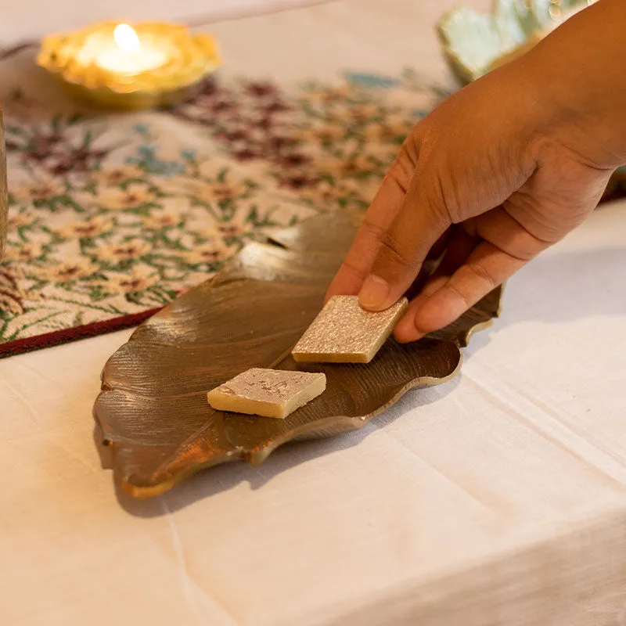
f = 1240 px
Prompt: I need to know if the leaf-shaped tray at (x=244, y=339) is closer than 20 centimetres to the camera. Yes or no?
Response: no

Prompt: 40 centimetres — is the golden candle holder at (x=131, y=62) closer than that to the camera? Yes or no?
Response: no

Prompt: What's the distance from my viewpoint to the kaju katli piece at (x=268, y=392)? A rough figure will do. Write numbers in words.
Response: fifty-one centimetres

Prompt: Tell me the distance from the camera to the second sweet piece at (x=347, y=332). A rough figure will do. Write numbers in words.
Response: fifty-six centimetres

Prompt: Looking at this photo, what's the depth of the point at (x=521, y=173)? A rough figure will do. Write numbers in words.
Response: fifty-seven centimetres

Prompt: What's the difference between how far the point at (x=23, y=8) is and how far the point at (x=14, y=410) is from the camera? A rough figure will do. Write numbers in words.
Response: fifty-seven centimetres

